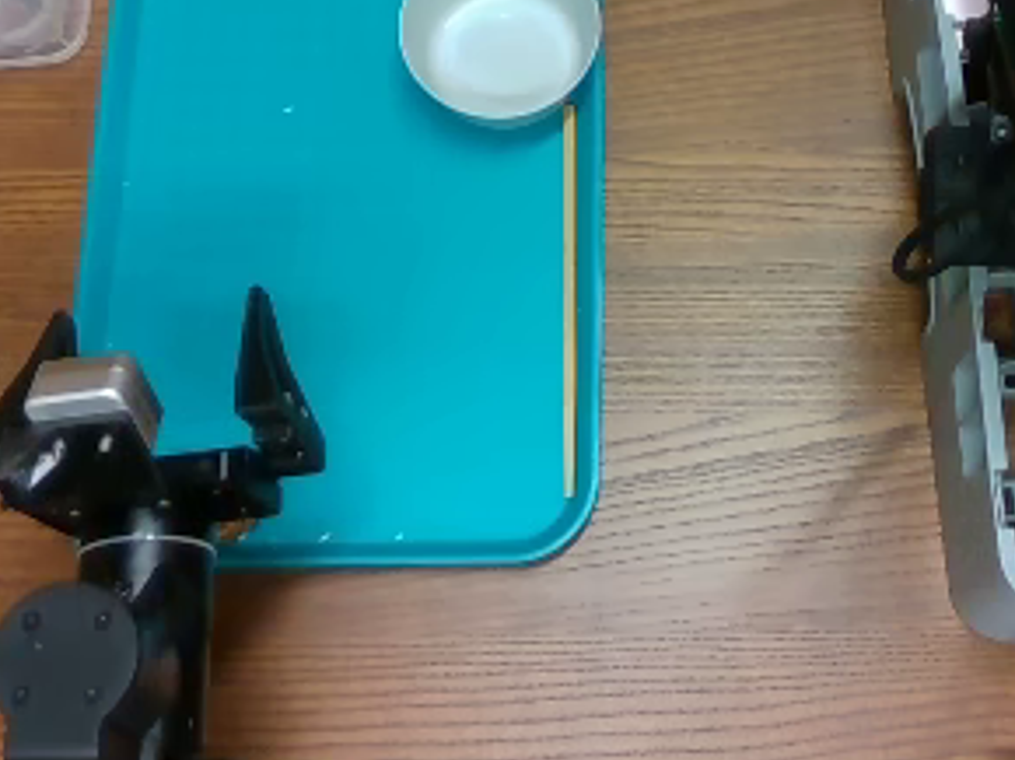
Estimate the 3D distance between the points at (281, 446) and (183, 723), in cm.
12.2
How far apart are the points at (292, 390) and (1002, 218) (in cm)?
34.0
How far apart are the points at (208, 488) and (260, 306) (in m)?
0.09
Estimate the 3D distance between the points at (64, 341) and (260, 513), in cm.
12.9
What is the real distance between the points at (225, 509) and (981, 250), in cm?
37.2
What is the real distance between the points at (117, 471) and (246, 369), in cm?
7.0
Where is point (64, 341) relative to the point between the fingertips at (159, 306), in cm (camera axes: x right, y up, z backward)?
-4.5, -1.7, -0.2
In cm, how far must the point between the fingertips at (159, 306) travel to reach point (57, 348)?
5.0
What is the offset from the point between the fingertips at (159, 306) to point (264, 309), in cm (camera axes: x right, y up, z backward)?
5.3, -0.1, 1.3
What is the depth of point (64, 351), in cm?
76.1
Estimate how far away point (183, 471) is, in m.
0.68
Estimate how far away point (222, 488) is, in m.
0.69
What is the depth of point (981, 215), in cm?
76.5
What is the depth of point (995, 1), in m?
0.69
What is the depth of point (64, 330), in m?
0.76
